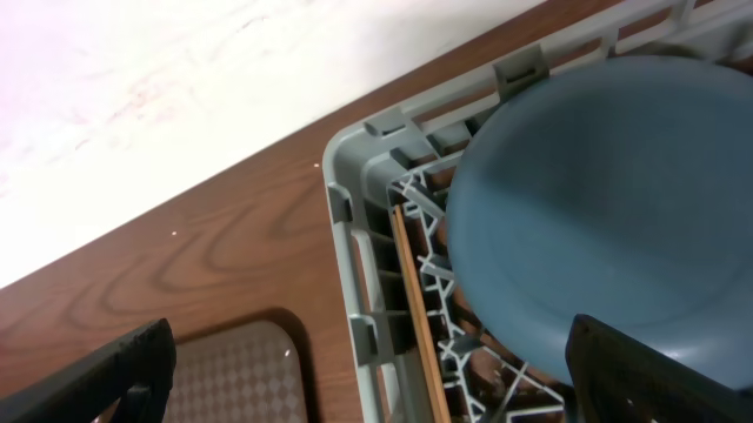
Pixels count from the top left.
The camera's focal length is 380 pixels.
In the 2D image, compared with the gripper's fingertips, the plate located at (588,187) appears higher.
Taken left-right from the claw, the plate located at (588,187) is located 0.113 m right.
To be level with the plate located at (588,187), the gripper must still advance 0.116 m.
